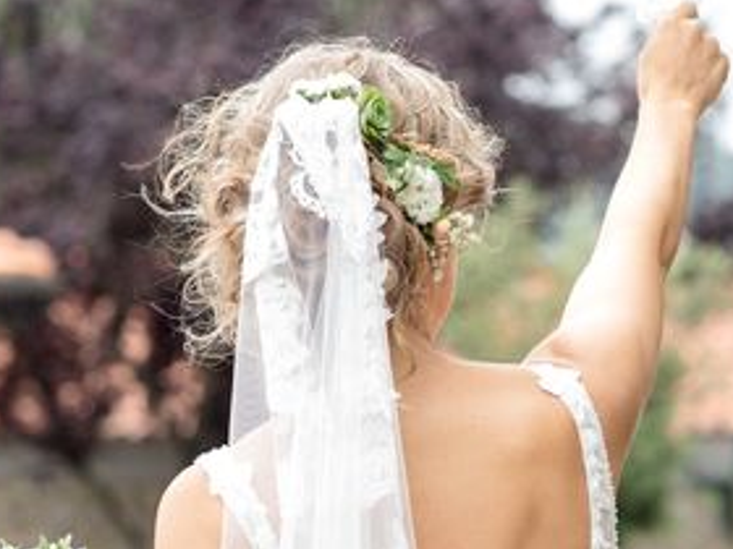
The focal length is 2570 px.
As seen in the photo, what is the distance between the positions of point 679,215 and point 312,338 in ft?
2.07

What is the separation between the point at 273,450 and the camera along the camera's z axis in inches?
124

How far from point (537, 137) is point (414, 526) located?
73.4ft

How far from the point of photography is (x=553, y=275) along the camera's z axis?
2663 cm

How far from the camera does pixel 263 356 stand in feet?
10.4

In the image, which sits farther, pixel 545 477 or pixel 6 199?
pixel 6 199

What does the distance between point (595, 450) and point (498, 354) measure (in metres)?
22.2

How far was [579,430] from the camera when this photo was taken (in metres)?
3.14

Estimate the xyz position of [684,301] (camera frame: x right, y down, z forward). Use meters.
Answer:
(3.25, 0.28, 26.11)

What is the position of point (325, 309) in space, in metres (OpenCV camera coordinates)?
(-0.05, 0.04, 3.16)

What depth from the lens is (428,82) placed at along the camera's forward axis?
332 centimetres

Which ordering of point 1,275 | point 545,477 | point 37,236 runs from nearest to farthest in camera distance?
point 545,477 < point 1,275 < point 37,236

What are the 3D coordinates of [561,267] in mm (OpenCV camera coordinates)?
(2021, -69, 26598)

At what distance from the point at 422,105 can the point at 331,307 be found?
31 centimetres

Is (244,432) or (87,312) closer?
(244,432)

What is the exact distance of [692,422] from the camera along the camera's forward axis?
2964cm

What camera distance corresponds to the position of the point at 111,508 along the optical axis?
28278mm

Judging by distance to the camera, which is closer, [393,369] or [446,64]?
[393,369]

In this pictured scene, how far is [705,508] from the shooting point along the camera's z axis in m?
29.7

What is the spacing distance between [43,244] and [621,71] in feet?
19.8

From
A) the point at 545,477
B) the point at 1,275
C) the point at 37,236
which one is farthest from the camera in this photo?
the point at 37,236

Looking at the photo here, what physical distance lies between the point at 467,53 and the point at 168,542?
73.5 ft

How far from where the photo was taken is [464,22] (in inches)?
991
